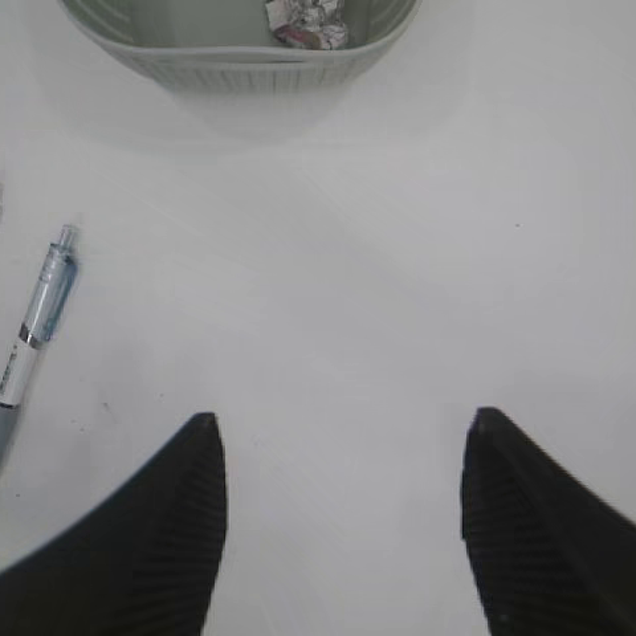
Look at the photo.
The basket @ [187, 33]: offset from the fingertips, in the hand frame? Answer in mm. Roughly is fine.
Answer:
76 mm left, 55 mm up, 272 mm forward.
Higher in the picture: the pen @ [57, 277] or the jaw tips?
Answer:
The pen @ [57, 277].
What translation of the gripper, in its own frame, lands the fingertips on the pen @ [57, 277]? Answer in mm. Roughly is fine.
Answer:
141 mm left, 57 mm down, 211 mm forward.
